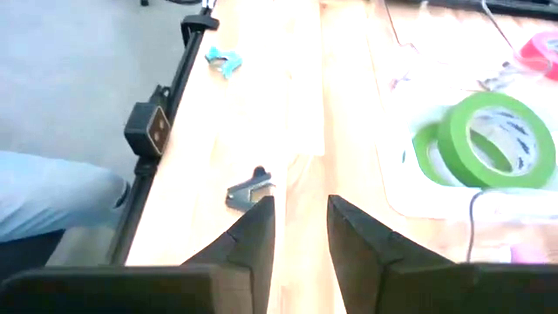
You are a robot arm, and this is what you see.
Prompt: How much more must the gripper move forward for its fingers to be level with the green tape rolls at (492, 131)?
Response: Still 23.7 centimeters.

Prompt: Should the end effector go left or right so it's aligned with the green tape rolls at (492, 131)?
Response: Right!

